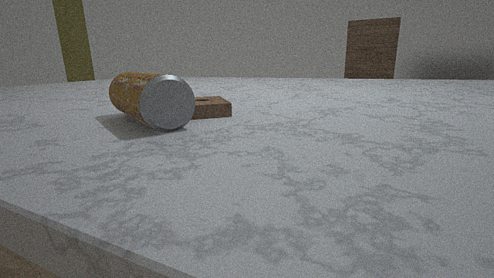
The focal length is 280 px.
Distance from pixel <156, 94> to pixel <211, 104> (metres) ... 0.085 m
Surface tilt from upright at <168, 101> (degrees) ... 0°
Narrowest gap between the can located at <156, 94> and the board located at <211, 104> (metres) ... 0.006 m
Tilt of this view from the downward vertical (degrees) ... 74°
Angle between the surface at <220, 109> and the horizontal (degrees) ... 90°
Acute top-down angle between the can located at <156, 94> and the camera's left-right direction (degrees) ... 53°
